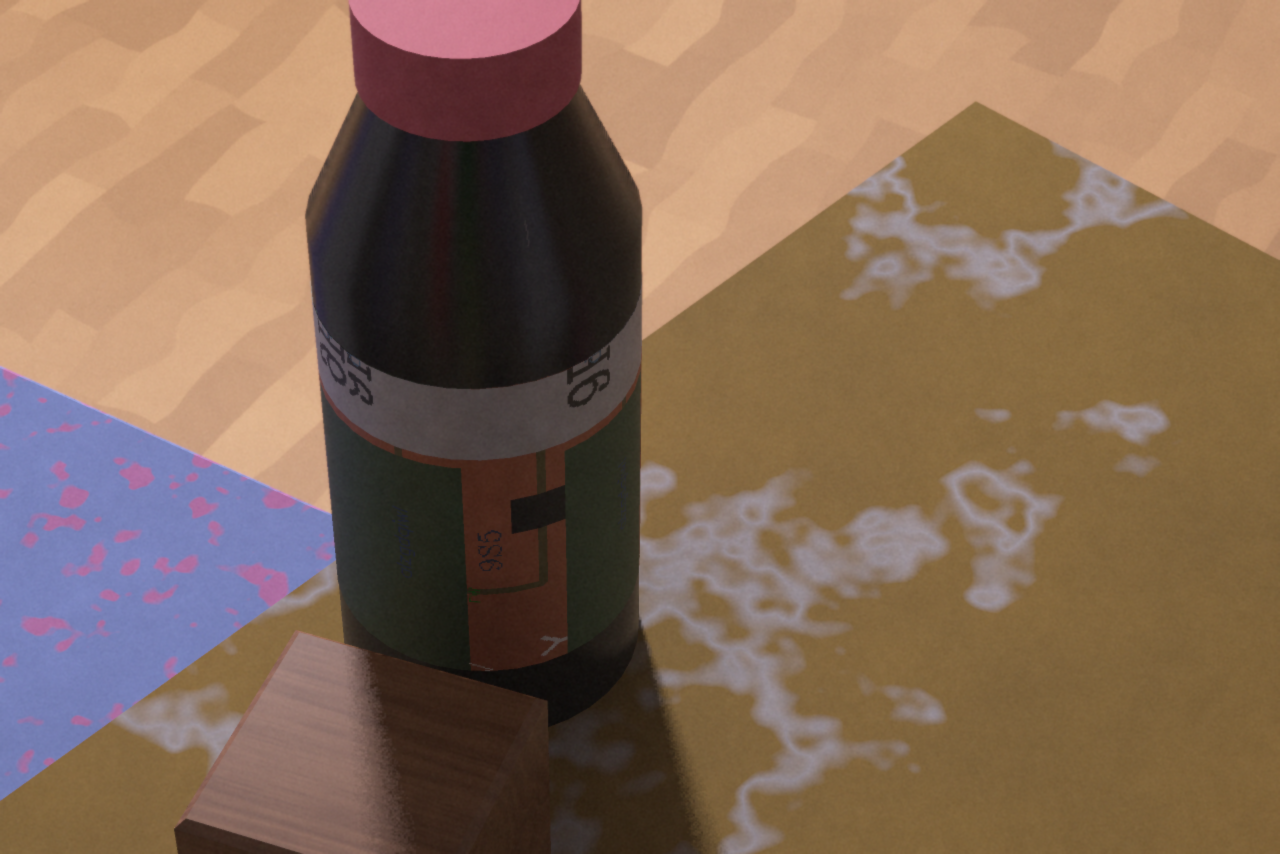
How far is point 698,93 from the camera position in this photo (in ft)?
6.884

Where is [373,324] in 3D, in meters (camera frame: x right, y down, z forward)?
(-0.035, -0.014, 0.392)

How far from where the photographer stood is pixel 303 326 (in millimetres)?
1913

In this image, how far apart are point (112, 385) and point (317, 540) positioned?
142.5 cm

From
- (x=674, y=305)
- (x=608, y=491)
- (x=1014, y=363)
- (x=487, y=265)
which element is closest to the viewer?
(x=487, y=265)

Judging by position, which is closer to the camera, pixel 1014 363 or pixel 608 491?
pixel 608 491

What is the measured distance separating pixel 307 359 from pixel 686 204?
11.51 inches

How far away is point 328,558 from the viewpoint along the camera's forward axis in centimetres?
47.2

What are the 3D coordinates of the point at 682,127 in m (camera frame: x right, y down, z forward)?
(0.030, -0.210, 2.069)

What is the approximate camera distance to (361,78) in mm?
380

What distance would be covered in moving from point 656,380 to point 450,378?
0.112m

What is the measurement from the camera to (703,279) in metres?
1.950

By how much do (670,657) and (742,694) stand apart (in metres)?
0.013

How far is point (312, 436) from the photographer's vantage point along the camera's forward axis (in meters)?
1.838

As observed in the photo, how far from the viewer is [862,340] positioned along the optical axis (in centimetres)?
51.0

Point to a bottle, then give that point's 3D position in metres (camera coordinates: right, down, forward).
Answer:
(481,351), at (-0.021, -0.010, 0.390)

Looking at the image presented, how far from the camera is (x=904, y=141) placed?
2.059 metres

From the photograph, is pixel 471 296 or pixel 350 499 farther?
pixel 350 499
